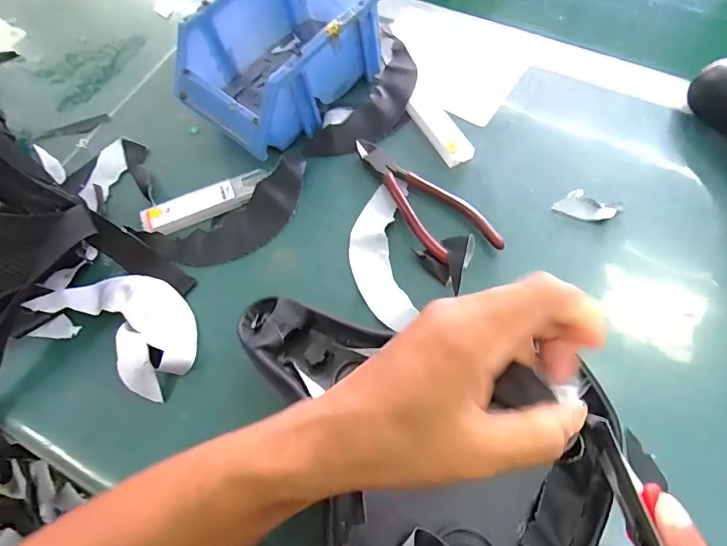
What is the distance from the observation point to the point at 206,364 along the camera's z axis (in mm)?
338

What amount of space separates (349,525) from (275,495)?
0.214ft

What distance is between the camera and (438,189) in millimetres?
359

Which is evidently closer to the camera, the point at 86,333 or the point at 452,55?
the point at 86,333

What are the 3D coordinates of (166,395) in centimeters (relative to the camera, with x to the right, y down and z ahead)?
(-14.2, 9.0, 32.9)

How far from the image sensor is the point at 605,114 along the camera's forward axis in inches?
15.28

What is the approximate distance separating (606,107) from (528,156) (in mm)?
105

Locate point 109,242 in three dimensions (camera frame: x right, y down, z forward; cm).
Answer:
(-21.1, -2.6, 38.1)

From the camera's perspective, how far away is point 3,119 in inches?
18.07

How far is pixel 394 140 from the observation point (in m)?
0.398

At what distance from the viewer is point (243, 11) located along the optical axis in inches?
16.35

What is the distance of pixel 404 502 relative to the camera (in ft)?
0.758

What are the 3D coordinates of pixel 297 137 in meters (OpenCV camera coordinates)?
(-0.060, -0.126, 0.406)

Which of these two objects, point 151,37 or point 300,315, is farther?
point 151,37

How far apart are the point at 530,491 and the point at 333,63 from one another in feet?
1.197

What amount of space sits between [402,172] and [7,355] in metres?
0.333

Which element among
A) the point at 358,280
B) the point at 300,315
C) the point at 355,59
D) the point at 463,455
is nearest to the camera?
the point at 463,455

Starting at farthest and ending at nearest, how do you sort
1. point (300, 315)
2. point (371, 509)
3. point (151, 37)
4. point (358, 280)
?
point (151, 37), point (358, 280), point (300, 315), point (371, 509)

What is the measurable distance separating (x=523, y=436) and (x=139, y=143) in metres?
0.429

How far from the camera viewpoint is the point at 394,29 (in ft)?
1.481

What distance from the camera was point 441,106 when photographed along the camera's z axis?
397 millimetres

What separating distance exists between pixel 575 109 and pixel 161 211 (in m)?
0.386

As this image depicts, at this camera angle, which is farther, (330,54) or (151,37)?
(151,37)
